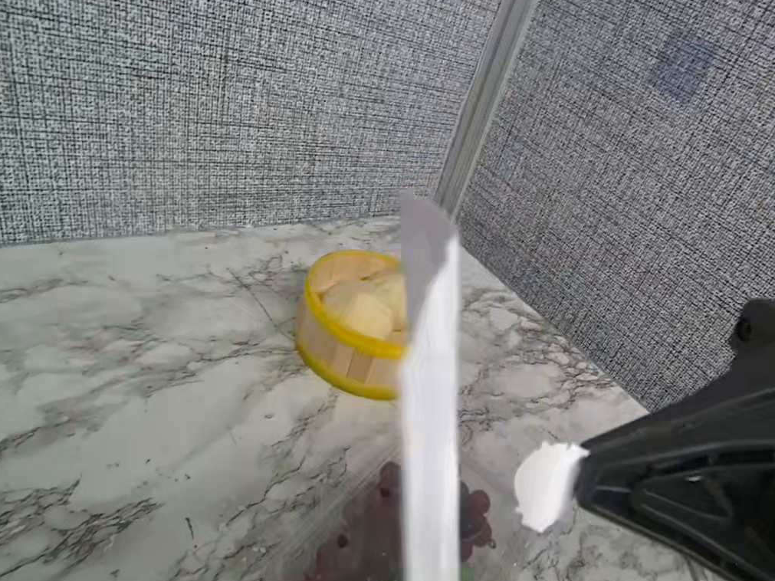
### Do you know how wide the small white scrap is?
Approximately 14 mm.

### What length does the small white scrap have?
Approximately 21 mm.

